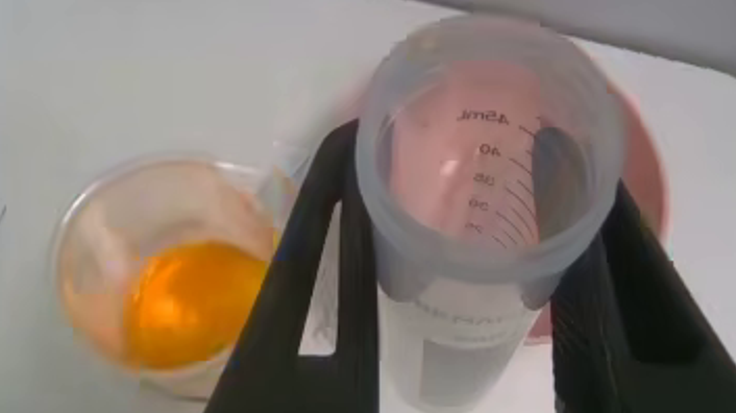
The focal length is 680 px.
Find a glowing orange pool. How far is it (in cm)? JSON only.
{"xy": [190, 305], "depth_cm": 32.4}
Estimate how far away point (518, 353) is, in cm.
33.7
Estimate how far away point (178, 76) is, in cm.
37.5
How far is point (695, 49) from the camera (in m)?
0.415
